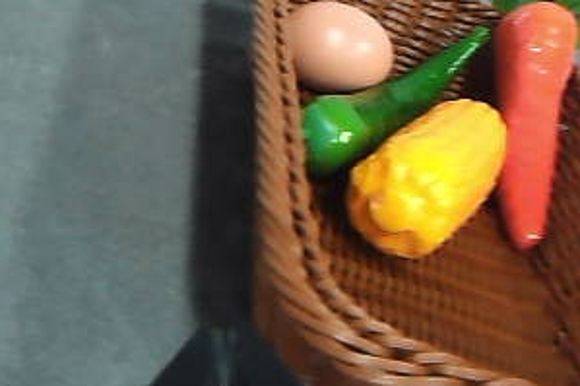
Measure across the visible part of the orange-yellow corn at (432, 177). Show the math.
Physical span ≈ 4.4 cm
Endpoints: (396, 134), (468, 220)
Span in the image = √((468 − 396)² + (220 − 134)²) = 112 px
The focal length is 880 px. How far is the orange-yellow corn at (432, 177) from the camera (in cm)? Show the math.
Distance from the camera = focal length × physical span / span in the image = 880 × 4.4 / 112 = 34.6 cm
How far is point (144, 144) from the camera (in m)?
0.365
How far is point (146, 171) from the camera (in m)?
0.352
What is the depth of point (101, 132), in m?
0.358
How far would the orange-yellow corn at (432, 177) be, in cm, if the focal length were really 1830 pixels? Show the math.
Distance from the camera = focal length × physical span / span in the image = 1830 × 4.4 / 112 = 71.9 cm
